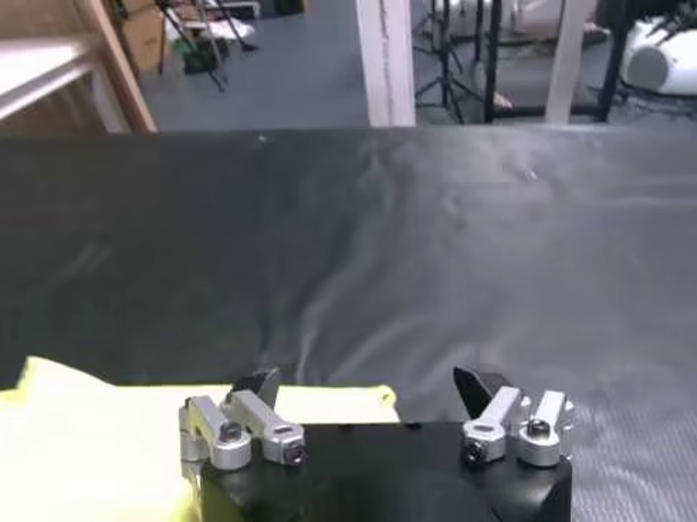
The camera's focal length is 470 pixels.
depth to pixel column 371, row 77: 43 inches
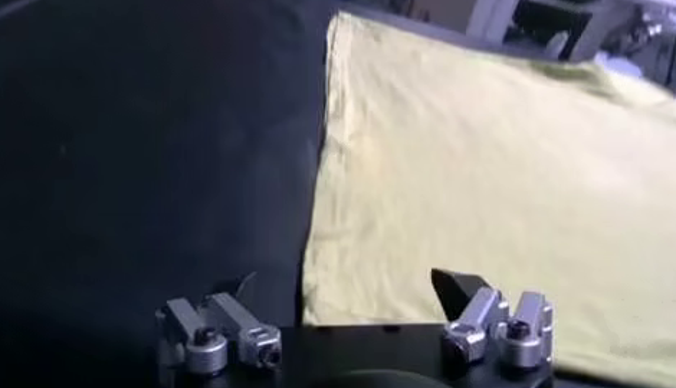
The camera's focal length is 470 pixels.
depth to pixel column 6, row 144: 11 inches
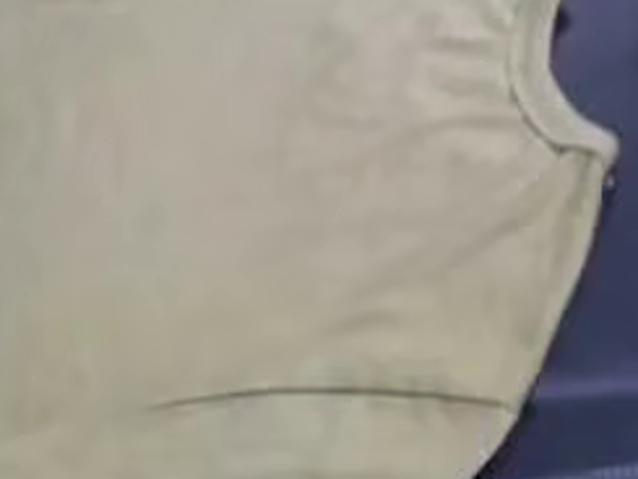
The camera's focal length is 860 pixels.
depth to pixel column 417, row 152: 15 inches
